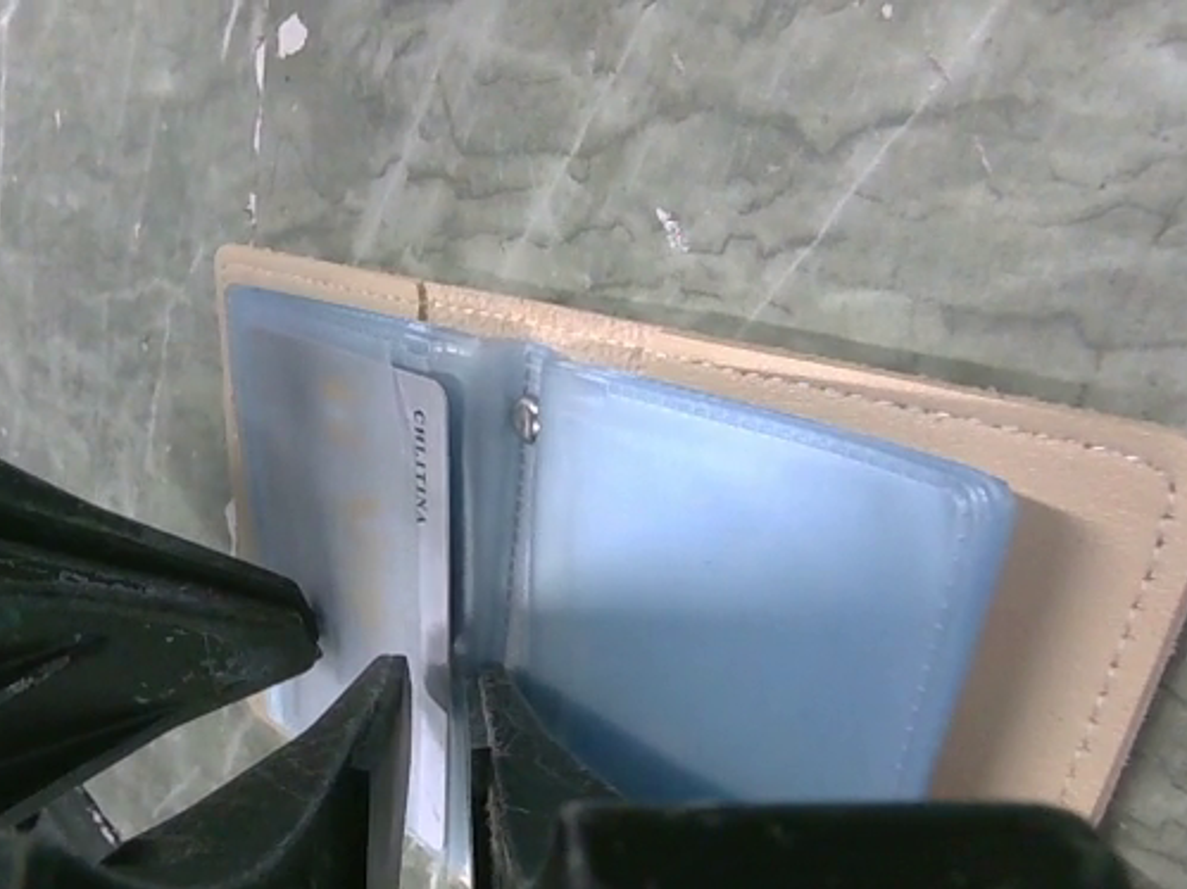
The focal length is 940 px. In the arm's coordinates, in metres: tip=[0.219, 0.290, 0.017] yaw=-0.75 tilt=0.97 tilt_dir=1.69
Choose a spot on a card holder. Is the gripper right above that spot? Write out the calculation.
Card holder: at (733, 595)
Where the gripper would land: (494, 655)
Error right in the picture ~ 0.050 m
Error up in the picture ~ 0.027 m
Picture right, in the arm's axes = (cos(yaw), sin(yaw)) = (cos(-0.75), sin(-0.75)) = (0.732, -0.682)
Picture up, in the arm's axes = (-sin(yaw), cos(yaw)) = (0.682, 0.732)
Move = error right * picture right + error up * picture up = 0.050 * (0.732, -0.682) + 0.027 * (0.682, 0.732) = (0.055, -0.014) m
Target = tip + move = (0.219, 0.290) + (0.055, -0.014) = (0.274, 0.276) m
Length of the move = sqrt(0.055**2 + (-0.014)**2) = 0.057 m
Lined up (within 0.02 m)? 0.057 >= 0.02, so no
